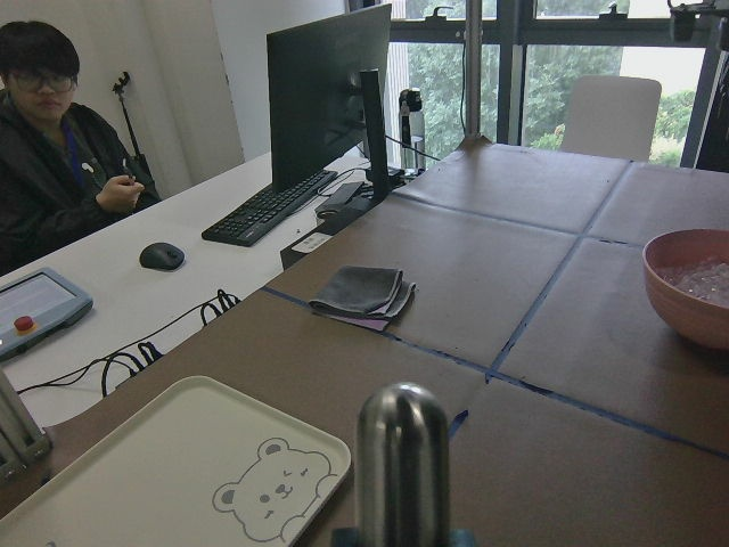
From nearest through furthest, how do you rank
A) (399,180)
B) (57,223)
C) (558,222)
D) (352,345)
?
(352,345) → (558,222) → (399,180) → (57,223)

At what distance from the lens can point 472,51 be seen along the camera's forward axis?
1.291 meters

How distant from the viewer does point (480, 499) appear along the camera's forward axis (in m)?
0.511

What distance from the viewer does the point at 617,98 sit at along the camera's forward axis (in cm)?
210.7

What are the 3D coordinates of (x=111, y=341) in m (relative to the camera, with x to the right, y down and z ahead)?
(-0.449, 0.114, 0.935)

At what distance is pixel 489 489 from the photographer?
1.704 ft

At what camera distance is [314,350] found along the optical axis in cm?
72.1

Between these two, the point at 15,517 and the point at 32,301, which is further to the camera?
the point at 32,301

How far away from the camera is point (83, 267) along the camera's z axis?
1189 mm

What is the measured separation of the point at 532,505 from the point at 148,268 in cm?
94.0

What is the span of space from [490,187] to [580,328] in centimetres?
49.1

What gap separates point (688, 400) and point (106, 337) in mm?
898

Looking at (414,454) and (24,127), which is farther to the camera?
(24,127)

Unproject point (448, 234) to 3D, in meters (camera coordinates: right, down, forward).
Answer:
(0.152, -0.078, 0.970)

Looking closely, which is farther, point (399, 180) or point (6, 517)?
point (399, 180)

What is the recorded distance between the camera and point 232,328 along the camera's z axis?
77.9 cm

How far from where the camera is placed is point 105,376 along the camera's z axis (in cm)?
83.7

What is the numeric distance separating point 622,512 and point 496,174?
825 mm

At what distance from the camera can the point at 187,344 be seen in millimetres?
755

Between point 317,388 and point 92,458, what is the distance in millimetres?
262

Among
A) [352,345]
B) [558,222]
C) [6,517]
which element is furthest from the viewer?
[558,222]

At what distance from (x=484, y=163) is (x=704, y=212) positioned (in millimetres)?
465

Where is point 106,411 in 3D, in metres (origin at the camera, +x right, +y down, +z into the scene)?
(-0.320, 0.167, 0.655)
